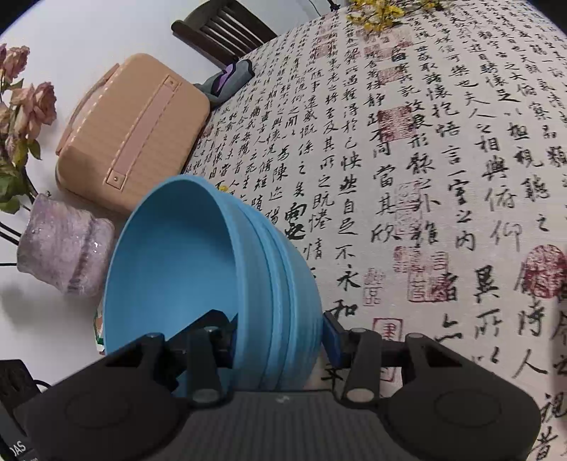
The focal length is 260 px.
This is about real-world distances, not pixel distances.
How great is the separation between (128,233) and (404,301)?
20.4 cm

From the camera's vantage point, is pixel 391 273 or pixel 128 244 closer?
pixel 128 244

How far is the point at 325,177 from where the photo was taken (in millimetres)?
263

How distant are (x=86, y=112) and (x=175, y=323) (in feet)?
1.35

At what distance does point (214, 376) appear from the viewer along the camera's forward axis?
2.60 inches

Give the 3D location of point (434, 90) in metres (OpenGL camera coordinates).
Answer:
(0.165, 0.182, -0.211)

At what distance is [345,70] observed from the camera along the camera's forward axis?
0.31 meters

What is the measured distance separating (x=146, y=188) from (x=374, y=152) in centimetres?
38.3

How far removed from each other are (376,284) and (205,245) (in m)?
0.13

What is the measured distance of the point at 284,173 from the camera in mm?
304

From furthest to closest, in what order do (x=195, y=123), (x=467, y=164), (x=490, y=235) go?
(x=195, y=123) > (x=467, y=164) > (x=490, y=235)

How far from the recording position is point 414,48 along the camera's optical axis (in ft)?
0.80

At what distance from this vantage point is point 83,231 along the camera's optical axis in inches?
12.02

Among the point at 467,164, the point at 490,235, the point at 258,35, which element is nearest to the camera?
the point at 490,235

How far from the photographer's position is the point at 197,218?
0.16 metres

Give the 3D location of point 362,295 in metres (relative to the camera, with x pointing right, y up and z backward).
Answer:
(0.062, -0.031, -0.202)

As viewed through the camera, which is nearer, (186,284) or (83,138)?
(186,284)

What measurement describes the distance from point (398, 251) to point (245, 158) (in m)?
0.27

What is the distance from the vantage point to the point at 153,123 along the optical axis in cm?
40.8

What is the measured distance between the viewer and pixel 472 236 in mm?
160

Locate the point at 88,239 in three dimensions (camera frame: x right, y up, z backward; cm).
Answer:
(-29.0, 2.4, -31.0)

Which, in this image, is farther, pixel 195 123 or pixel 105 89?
pixel 195 123
